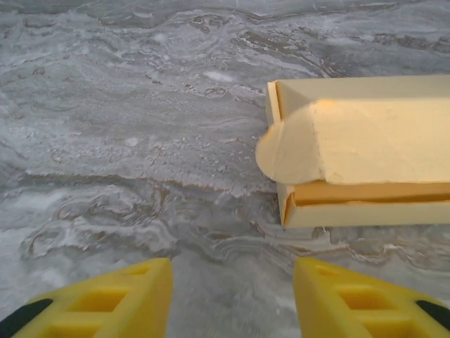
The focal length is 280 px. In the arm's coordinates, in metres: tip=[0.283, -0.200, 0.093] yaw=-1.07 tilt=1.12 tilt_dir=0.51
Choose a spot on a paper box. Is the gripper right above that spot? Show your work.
Paper box: at (373, 140)
Where the gripper would land: (232, 318)
Offset right in the image ≈ 0.054 m
Offset up in the image ≈ 0.044 m
Image right, in the arm's axes = (cos(yaw), sin(yaw)) = (cos(-1.07), sin(-1.07)) = (0.480, -0.877)
Image up, in the arm's axes = (-sin(yaw), cos(yaw)) = (0.877, 0.480)
Move = offset right × image right + offset up × image up = 0.054 × (0.480, -0.877) + 0.044 × (0.877, 0.480) = (0.065, -0.026) m
Target = tip + move = (0.283, -0.200) + (0.065, -0.026) = (0.348, -0.226) m
Distance to move = √(0.065² + (-0.026)²) = 0.070 m
Lined up (within 0.02 m)? 0.070 ≥ 0.02, so no
